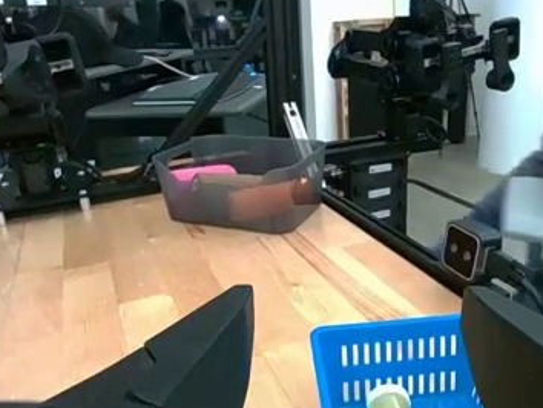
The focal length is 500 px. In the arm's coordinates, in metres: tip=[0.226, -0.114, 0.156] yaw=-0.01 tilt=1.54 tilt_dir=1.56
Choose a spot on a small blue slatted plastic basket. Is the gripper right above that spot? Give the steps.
Small blue slatted plastic basket: at (407, 353)
Where the gripper would land: below the image
Gap right in the image ≈ 0.050 m
Gap up in the image ≈ 0.189 m
Image right, in the arm's axes = (cos(yaw), sin(yaw)) = (cos(-0.01), sin(-0.01)) = (1.000, -0.010)
Image up, in the arm's axes = (-sin(yaw), cos(yaw)) = (0.010, 1.000)
Move = gap right × image right + gap up × image up = 0.050 × (1.000, -0.010) + 0.189 × (0.010, 1.000) = (0.052, 0.189) m
Target = tip + move = (0.226, -0.114) + (0.052, 0.189) = (0.278, 0.075) m
Distance to move = √(0.052² + 0.189²) = 0.196 m
Lined up (within 0.02 m)? 0.196 ≥ 0.02, so no
